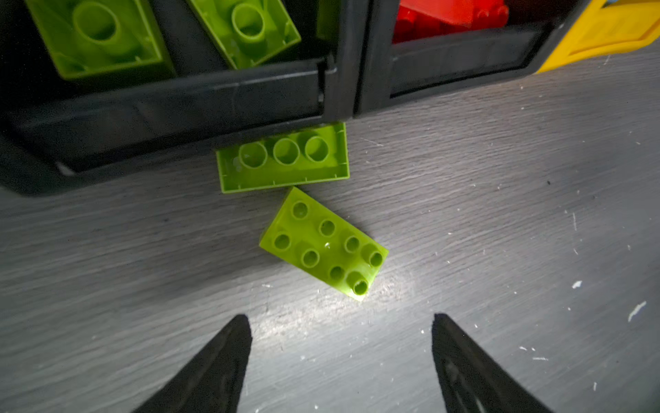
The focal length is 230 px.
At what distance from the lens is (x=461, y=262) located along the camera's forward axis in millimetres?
172

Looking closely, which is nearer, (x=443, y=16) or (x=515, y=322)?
(x=443, y=16)

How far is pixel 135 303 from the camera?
113 millimetres

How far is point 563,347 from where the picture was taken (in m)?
0.216

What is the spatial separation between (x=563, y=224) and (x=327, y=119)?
0.767ft

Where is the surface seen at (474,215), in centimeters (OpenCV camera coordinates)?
(10.2, 1.3, 17.2)

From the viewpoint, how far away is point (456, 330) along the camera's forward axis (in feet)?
0.265

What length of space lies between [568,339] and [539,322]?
46mm

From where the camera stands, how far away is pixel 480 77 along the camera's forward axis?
12.0 cm

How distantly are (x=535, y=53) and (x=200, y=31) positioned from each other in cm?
17.1

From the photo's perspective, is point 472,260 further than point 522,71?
Yes

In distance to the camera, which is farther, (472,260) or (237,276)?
(472,260)

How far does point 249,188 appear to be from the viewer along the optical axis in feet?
0.368

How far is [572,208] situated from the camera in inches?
8.02

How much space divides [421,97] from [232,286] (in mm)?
135

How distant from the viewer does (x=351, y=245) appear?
12.3 centimetres

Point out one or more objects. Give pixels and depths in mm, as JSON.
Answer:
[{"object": "black bin", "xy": [178, 107], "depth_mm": 75}]

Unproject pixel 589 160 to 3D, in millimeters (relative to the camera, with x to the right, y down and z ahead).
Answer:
(225, -30, 206)
